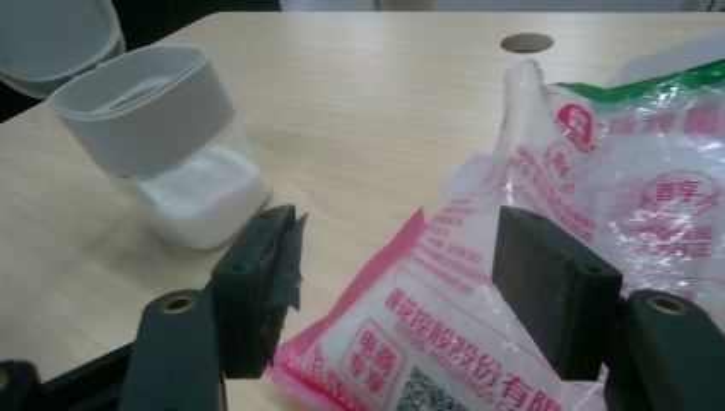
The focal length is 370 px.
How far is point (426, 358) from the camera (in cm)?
11.9
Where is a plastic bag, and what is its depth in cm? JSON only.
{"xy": [431, 331], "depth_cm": 12.1}
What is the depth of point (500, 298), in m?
0.112
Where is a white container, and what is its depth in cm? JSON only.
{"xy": [144, 110], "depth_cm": 17.3}
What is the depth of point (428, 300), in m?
0.126
